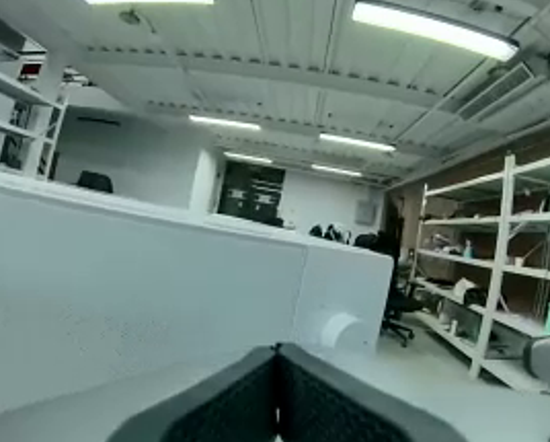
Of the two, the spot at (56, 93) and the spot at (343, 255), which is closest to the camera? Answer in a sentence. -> The spot at (343, 255) is closer to the camera.
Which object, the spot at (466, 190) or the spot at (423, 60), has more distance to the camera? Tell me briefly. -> Looks like the spot at (466, 190).
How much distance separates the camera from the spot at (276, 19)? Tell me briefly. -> 8.5 feet, roughly.
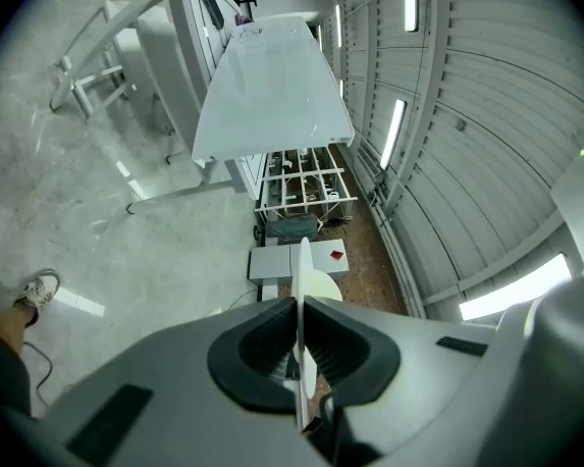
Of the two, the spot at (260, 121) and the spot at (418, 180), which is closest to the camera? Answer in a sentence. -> The spot at (260, 121) is closer to the camera.
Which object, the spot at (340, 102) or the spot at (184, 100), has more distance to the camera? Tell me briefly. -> Looks like the spot at (184, 100).
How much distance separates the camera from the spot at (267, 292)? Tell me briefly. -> 8.3 feet, roughly.
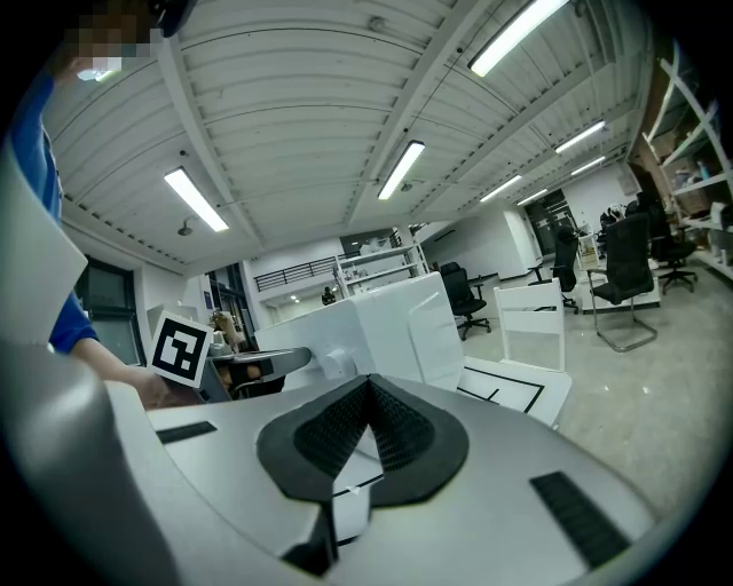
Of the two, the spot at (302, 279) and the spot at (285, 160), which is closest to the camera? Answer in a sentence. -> The spot at (285, 160) is closer to the camera.
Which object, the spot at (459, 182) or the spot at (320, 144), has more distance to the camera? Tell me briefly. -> Looks like the spot at (459, 182).
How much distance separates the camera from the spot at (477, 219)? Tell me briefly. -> 15.5 feet, roughly.
